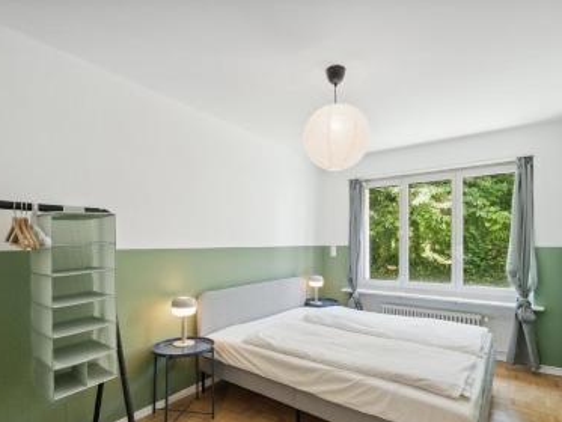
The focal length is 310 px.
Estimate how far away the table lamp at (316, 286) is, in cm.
419.9
